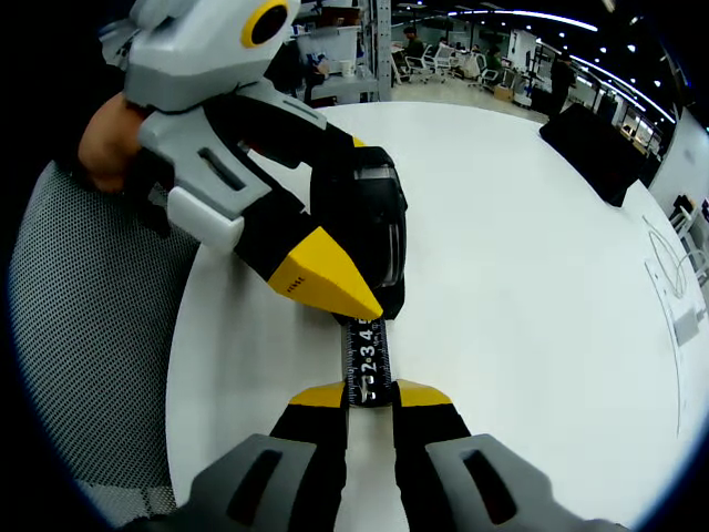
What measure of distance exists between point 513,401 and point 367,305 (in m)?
0.117

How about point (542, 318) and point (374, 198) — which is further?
point (542, 318)

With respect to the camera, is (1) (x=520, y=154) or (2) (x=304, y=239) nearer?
(2) (x=304, y=239)

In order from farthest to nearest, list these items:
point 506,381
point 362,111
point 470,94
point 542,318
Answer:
point 470,94 → point 362,111 → point 542,318 → point 506,381

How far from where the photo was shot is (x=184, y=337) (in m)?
0.144

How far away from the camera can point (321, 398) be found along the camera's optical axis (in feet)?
0.281

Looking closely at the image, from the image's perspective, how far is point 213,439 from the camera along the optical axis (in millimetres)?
103

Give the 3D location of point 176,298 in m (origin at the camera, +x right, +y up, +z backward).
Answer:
(-0.183, -0.026, -0.176)

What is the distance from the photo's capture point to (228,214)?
7.1 centimetres

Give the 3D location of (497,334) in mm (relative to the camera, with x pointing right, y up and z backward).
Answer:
(90, -42, -137)

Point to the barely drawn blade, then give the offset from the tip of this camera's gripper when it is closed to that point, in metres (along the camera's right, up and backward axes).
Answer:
(368,355), offset (-0.002, 0.017, 0.005)

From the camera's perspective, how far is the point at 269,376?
0.427ft

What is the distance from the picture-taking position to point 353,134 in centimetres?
29.6

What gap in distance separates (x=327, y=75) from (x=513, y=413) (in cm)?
113.6

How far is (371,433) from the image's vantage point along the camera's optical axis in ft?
0.360

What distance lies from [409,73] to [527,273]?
438.0 centimetres

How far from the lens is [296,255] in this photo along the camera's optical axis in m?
0.081
